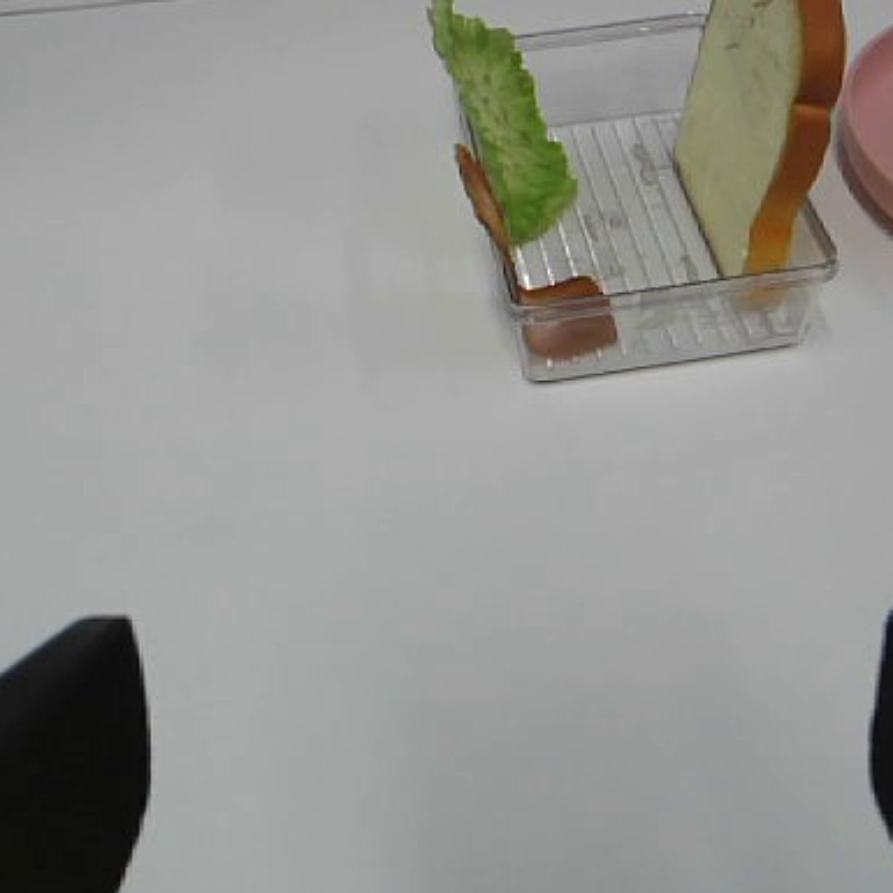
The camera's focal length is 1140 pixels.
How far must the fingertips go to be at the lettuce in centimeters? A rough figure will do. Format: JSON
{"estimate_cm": 41}

